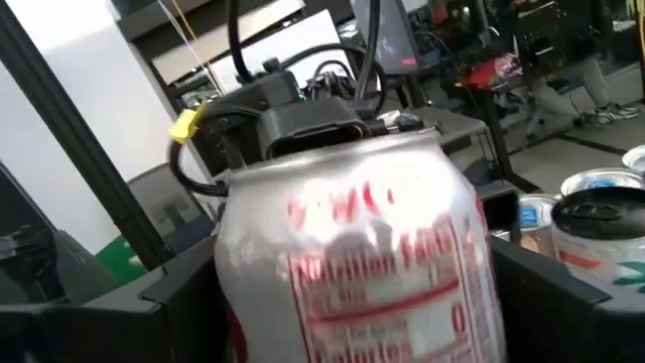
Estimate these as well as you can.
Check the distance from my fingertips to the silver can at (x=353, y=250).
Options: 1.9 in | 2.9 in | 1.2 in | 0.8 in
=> 1.9 in
